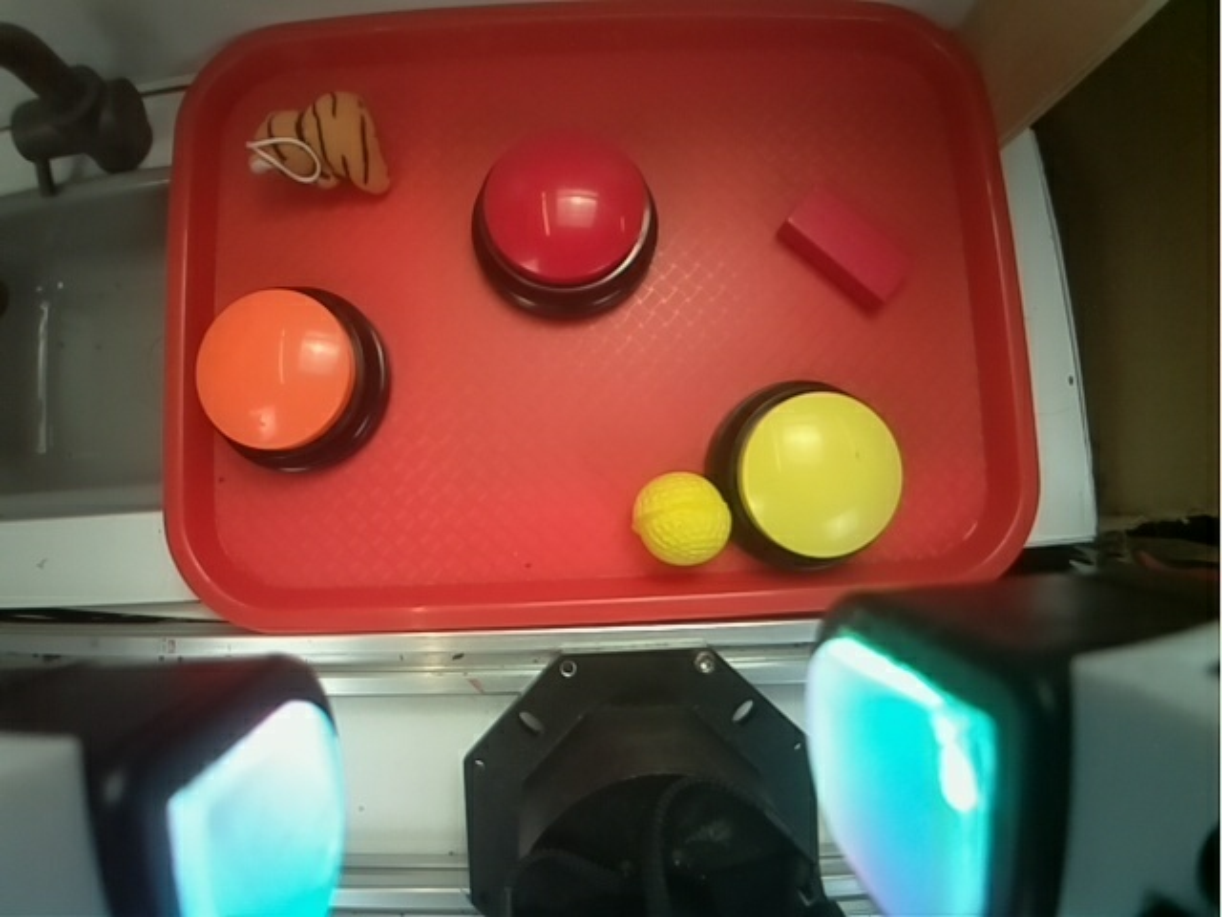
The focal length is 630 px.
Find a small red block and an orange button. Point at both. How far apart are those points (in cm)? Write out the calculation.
Small red block: at (825, 230), depth ≈ 31.5 cm
Orange button: at (277, 363), depth ≈ 28.6 cm
Offset in the image plane ≈ 27.4 cm
Depth offset = 31.5 - 28.6 = 2.9 cm
Straight-line distance = sqrt(offset in the image plane^2 + depth offset^2) = sqrt(27.4^2 + 2.9^2) = 27.6 cm
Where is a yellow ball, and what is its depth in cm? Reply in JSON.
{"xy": [680, 514], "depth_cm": 28.6}
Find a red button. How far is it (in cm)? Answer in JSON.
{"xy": [566, 199], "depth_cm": 29.2}
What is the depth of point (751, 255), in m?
0.33
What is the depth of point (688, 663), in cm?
30.1
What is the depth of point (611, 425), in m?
0.32
